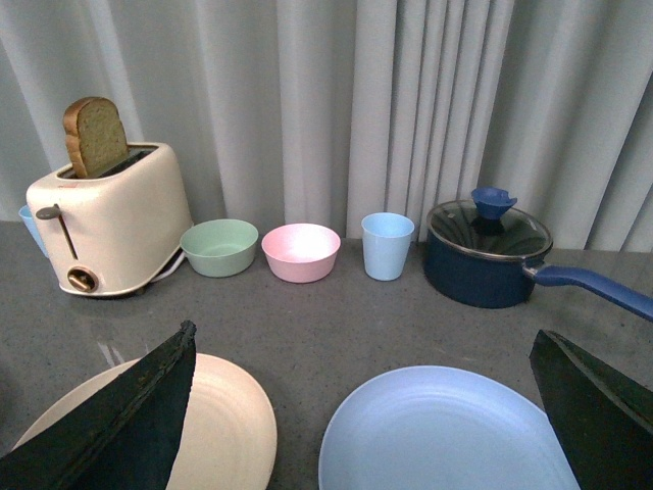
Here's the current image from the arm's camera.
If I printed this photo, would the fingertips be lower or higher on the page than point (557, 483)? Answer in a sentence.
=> In the photo, the fingertips appear higher than point (557, 483).
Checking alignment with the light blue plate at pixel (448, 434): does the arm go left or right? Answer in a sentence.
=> From the hand's current position, the light blue plate at pixel (448, 434) is to the right.
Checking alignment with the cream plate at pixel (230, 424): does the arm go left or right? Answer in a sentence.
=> From the hand's current position, the cream plate at pixel (230, 424) is to the left.
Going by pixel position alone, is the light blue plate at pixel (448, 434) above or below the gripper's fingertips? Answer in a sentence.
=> The light blue plate at pixel (448, 434) appears below the gripper's fingertips in the frame.
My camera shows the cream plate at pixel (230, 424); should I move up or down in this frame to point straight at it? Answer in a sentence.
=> To point right at the cream plate at pixel (230, 424), the image-frame shift for the gripper is down.
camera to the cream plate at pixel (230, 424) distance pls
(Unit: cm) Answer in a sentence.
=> In this image, the depth of the cream plate at pixel (230, 424) is roughly 38.4 cm.
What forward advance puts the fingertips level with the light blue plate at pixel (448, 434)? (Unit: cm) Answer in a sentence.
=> The fingertips would draw level with the light blue plate at pixel (448, 434) after a forward move of 16.7 cm.
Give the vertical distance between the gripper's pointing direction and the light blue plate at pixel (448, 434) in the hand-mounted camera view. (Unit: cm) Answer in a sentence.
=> In the wrist camera image, the vertical offset of the light blue plate at pixel (448, 434) from the gripper's pointing line is 27.1 cm down.
